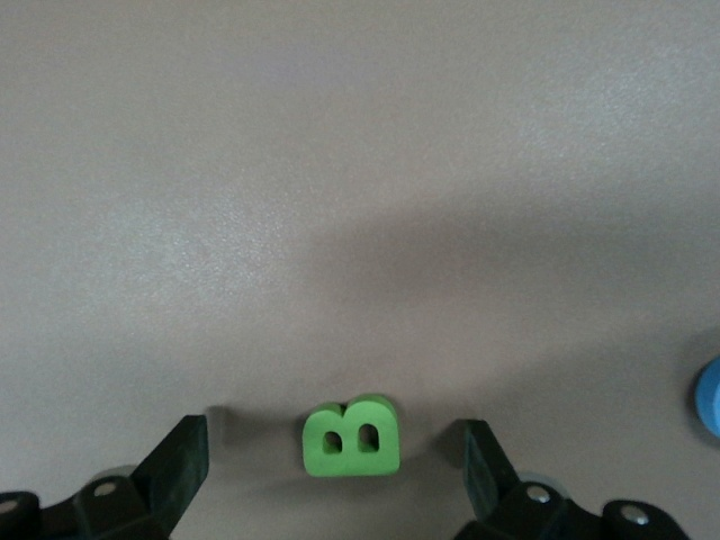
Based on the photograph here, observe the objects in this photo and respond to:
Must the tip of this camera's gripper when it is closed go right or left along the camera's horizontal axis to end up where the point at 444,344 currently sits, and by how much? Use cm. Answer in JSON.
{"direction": "right", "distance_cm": 3.8}

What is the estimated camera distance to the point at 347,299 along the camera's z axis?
0.146m

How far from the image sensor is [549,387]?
0.145 metres

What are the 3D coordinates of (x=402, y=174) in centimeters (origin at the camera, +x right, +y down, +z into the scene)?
(1.3, -3.3, 14.2)

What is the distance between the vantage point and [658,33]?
13.5cm

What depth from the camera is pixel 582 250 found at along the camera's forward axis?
5.57 inches

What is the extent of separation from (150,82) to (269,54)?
0.041m

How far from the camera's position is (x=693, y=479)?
5.72 inches

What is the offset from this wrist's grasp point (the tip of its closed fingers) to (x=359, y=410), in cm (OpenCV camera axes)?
(0.9, -1.8, -2.2)

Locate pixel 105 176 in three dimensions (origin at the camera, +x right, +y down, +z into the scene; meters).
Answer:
(-0.088, -0.034, 0.147)

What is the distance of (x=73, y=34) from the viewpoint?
0.144 meters

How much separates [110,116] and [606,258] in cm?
17.1

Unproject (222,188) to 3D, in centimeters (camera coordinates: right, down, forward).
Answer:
(-4.7, -2.9, 14.6)

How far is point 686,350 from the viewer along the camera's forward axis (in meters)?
0.142

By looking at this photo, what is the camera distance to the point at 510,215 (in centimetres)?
14.2

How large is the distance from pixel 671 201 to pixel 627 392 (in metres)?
0.064

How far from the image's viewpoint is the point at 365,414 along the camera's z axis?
0.468ft

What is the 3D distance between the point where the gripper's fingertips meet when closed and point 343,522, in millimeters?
28

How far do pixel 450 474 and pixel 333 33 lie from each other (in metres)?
0.153

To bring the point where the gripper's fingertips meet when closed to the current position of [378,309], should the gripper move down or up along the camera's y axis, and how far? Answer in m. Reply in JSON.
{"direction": "up", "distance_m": 0.051}

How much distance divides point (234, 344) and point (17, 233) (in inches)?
3.35

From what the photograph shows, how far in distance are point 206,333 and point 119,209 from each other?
0.051 metres
